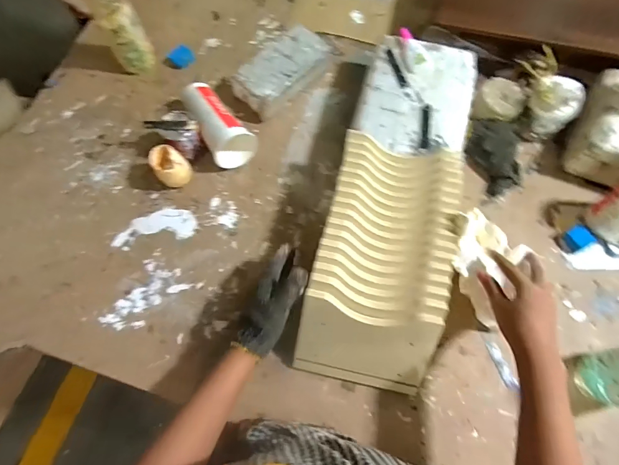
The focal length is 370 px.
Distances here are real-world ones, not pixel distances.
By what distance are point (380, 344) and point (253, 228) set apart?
29.9 centimetres

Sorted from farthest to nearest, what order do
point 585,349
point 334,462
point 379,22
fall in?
point 379,22 > point 585,349 > point 334,462

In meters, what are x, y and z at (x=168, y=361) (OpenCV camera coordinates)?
(-0.225, 0.206, 0.592)

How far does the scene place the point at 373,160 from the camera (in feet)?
2.00

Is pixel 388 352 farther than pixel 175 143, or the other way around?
pixel 175 143

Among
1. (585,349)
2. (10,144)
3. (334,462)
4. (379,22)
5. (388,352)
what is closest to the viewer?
(334,462)

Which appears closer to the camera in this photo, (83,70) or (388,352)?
(388,352)

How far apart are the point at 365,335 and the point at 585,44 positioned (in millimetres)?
774

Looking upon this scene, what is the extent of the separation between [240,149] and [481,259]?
45.1 cm

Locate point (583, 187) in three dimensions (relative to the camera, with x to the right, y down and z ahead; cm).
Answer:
(55.2, -9.1, 74.8)

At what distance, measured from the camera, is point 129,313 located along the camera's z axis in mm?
615

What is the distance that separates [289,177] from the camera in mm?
724

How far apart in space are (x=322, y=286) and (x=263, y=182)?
0.936 feet

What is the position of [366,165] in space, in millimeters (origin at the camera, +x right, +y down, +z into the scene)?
(93, -109, 603)

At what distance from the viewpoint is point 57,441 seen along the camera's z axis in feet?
4.33

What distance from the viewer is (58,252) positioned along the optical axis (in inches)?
25.62

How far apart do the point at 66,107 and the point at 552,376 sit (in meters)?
0.95

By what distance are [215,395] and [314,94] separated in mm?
627

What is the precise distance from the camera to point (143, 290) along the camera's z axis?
63.1 centimetres

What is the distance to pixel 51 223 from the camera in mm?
668

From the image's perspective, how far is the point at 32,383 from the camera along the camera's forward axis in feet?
4.16

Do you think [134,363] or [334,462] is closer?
[334,462]

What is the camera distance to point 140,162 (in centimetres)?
73.0
